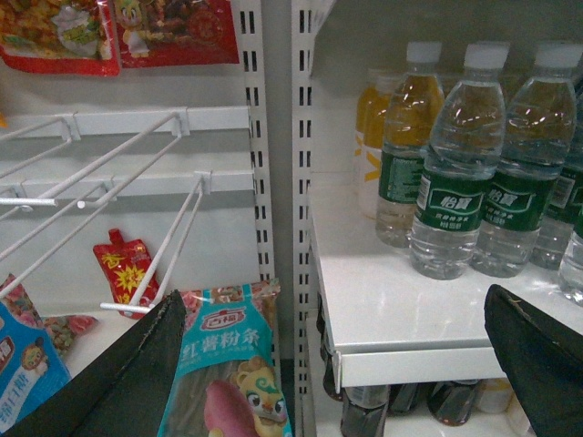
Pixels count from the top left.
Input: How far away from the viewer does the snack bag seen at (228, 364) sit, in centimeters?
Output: 52.8cm.
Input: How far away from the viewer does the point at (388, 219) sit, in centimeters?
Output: 43.9cm.
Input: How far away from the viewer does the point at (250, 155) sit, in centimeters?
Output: 57.3cm.
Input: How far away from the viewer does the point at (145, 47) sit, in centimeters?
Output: 44.3cm.
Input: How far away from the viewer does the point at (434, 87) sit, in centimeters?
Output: 36.5cm.
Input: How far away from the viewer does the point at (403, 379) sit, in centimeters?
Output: 31.9cm.
